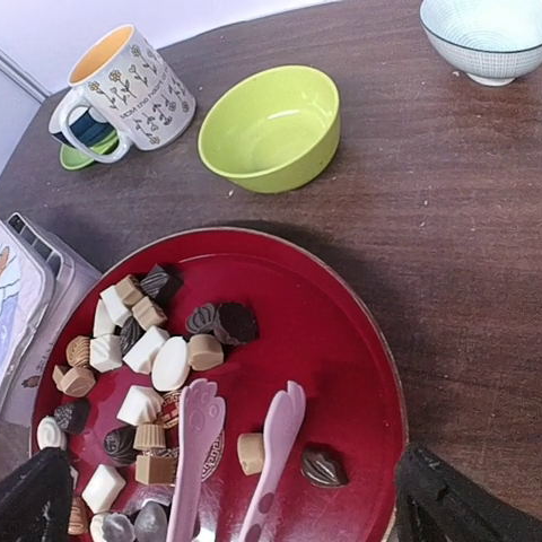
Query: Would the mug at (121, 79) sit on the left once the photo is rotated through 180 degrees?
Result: no
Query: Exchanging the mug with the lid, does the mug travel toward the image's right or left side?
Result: left
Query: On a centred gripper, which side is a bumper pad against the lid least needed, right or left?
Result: right
